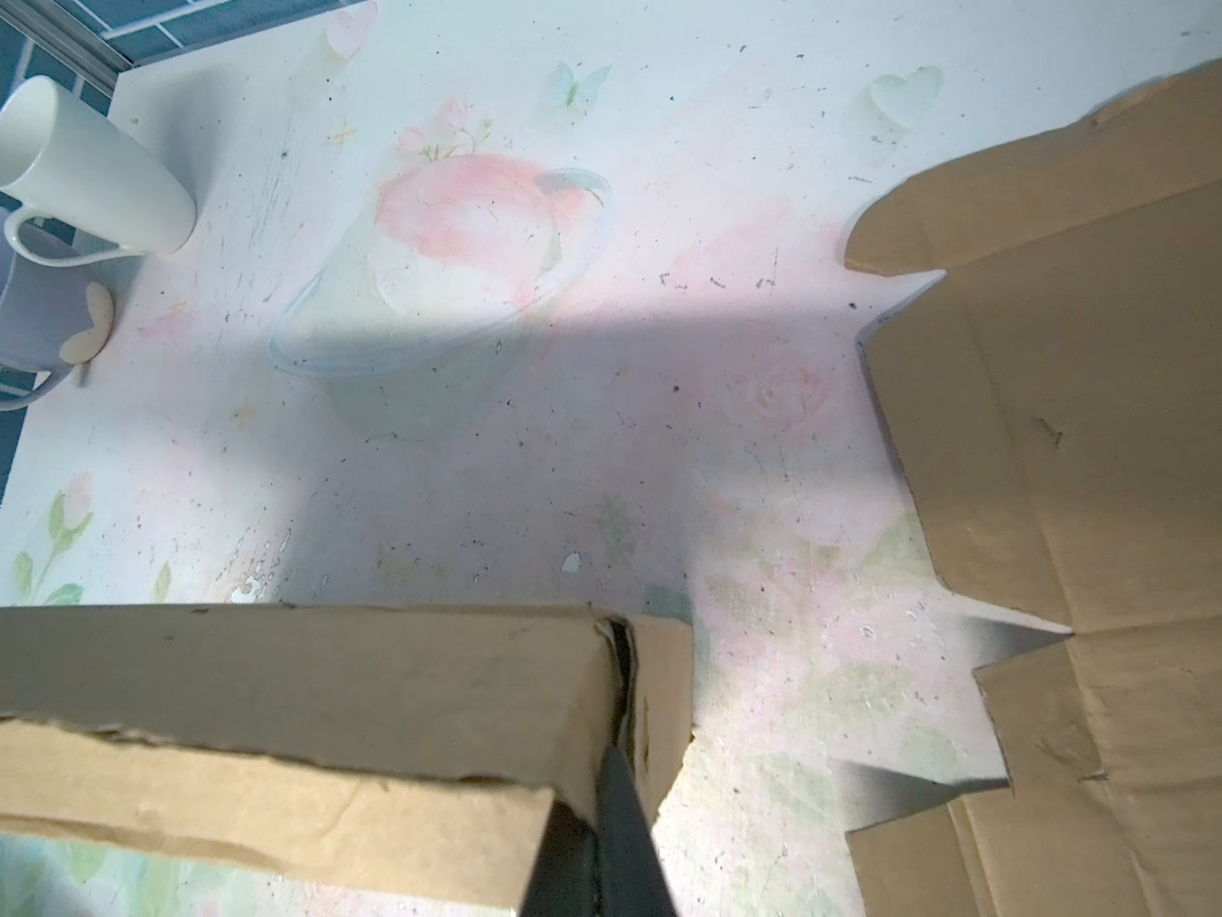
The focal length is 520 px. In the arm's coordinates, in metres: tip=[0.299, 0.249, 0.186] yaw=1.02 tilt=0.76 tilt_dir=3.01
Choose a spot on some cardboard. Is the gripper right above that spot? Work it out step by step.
Cardboard: pixel (1094, 374)
Spot straight below the gripper: (584, 776)
Gap right in the picture ≈ 0.168 m
Gap up in the picture ≈ 0.118 m
Picture right, in the arm's axes = (cos(yaw), sin(yaw)) = (cos(1.02), sin(1.02)) = (0.523, 0.852)
Picture up, in the arm's axes = (-sin(yaw), cos(yaw)) = (-0.852, 0.523)
Move = gap right * picture right + gap up * picture up = 0.168 * (0.523, 0.852) + 0.118 * (-0.852, 0.523) = (-0.013, 0.205) m
New position = tip + move = (0.299, 0.249) + (-0.013, 0.205) = (0.286, 0.454) m
Length of the move = sqrt((-0.013)^2 + 0.205^2) = 0.205 m
Lined up (within 0.02 m)? 0.205 >= 0.02, so no
